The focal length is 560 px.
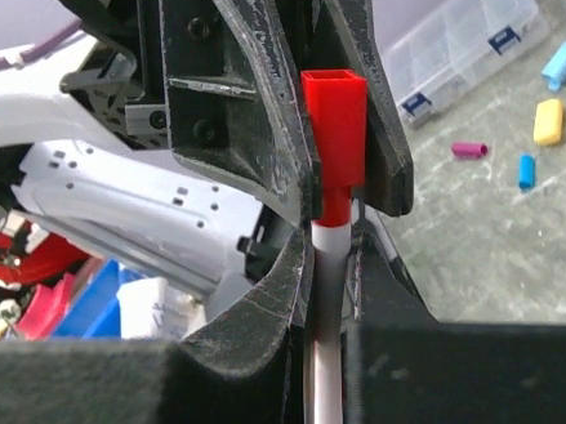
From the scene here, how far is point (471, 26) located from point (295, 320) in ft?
1.858

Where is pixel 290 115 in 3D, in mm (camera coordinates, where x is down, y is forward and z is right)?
(-20, 115, 2)

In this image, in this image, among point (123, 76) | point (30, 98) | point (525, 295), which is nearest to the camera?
point (123, 76)

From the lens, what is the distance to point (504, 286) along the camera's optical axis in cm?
43.0

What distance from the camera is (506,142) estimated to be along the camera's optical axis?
0.506 meters

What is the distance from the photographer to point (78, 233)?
0.742 meters

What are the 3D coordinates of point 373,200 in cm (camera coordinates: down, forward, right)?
(-0.3, 12.2, 2.0)

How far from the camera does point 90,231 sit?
74.3 cm

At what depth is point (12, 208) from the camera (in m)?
0.491

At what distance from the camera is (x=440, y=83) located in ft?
1.918

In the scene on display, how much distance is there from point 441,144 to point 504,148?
0.299ft

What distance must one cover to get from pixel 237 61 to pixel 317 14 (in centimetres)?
2.5

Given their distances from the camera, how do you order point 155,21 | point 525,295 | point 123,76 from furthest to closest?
point 525,295 → point 123,76 → point 155,21

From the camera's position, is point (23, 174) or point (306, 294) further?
point (23, 174)

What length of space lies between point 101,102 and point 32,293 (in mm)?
1223

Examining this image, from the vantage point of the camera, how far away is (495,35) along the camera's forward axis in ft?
1.726

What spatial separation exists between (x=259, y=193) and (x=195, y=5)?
0.060 m

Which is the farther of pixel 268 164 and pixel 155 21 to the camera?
pixel 155 21

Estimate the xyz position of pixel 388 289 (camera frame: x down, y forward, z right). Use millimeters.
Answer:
(14, 99, 19)

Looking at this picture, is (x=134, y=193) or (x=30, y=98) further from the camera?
(x=134, y=193)

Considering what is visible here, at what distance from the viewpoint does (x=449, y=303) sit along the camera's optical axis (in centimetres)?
46.9

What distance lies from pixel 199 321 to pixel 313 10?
0.715 m

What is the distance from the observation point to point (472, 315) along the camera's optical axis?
17.46 inches
